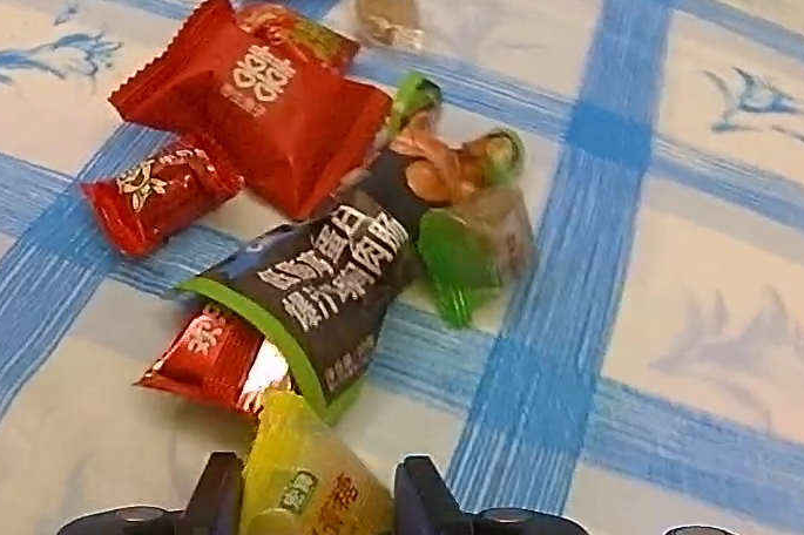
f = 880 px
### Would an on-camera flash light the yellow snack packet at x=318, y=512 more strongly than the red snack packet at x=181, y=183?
yes

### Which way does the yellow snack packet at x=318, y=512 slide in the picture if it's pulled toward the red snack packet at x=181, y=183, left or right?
left

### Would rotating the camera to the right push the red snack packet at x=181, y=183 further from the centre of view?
yes

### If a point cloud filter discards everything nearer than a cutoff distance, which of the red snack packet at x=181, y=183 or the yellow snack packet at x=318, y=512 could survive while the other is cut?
the red snack packet

